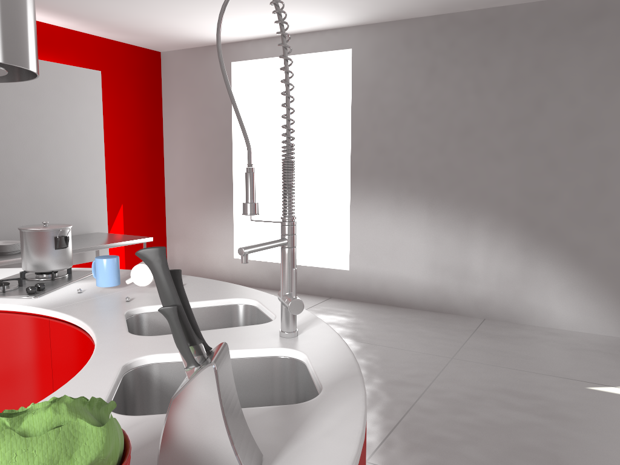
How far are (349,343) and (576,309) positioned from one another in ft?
6.17

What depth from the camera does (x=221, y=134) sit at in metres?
5.84

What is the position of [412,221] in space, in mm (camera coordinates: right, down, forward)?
(930, -97, 4895)

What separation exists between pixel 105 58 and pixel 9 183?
180 cm

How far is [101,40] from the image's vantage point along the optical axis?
214 inches

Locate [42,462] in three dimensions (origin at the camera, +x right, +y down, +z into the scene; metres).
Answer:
(-0.26, 0.22, 0.52)

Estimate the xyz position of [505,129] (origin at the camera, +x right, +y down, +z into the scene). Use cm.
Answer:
(161, -85, 442)

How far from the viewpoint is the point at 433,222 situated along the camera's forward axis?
480 centimetres

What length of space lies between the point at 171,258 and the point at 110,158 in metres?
1.41

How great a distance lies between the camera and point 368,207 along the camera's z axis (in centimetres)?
509

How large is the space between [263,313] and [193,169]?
465 centimetres

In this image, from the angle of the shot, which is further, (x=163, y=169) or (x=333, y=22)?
(x=163, y=169)

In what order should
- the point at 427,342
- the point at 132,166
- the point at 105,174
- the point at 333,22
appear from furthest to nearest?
the point at 132,166 → the point at 105,174 → the point at 333,22 → the point at 427,342

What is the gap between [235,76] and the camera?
5752 mm

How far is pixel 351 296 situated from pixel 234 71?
8.81 ft

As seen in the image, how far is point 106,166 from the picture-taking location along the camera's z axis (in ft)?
18.3

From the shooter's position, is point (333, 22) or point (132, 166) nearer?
point (333, 22)

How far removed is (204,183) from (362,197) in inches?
75.8

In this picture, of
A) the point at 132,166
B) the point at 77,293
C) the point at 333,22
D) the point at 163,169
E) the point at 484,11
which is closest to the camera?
the point at 77,293

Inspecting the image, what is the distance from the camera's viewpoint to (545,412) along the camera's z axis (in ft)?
9.51

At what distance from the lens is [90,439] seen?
1.83 feet

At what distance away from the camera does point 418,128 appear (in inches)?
188

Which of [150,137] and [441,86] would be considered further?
[150,137]
